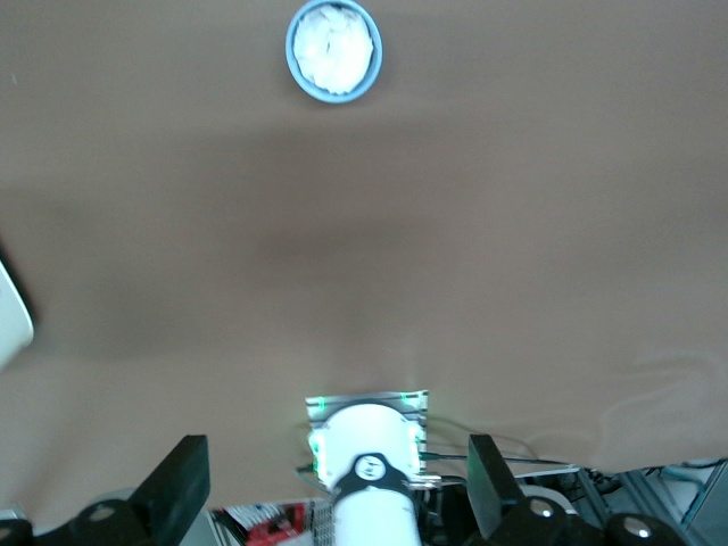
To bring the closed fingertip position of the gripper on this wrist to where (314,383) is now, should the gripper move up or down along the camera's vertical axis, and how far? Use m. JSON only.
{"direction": "down", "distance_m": 0.103}

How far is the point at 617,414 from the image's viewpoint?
2.587 ft

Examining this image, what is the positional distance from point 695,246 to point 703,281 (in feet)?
0.23

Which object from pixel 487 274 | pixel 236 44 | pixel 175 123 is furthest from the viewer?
pixel 487 274

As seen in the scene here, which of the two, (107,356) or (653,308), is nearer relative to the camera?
(107,356)

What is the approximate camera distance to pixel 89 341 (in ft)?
1.99

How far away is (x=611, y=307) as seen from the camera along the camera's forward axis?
0.66m

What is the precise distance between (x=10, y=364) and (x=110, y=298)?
19.4 centimetres

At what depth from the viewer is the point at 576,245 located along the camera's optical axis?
1.967ft

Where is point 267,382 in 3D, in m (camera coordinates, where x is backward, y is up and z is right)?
(-0.676, -0.161, -0.153)

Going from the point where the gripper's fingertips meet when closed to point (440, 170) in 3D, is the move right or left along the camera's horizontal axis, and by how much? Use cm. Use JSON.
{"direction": "right", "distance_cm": 9.8}

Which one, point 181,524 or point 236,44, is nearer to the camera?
point 181,524

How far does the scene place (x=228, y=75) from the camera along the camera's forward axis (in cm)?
45.6

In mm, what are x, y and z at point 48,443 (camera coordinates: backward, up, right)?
(-700, -265, -512)

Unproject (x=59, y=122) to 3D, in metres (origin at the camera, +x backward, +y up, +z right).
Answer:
(-0.463, 0.165, -0.326)

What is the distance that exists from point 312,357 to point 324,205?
0.24 meters

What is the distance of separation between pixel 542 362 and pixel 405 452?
0.26 metres

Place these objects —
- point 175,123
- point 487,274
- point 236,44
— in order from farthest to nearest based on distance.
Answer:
point 487,274, point 175,123, point 236,44

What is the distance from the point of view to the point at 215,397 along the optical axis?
0.68m

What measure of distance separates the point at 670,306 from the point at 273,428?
657mm

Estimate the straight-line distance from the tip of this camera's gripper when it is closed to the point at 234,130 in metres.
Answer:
0.41

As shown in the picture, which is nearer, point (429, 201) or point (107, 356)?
point (429, 201)

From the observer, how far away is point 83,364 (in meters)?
0.63

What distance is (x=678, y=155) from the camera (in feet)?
1.79

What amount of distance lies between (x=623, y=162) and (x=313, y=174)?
1.259 ft

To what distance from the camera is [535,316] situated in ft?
2.15

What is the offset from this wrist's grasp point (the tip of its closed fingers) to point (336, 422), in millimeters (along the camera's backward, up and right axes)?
(-536, -168, -40)
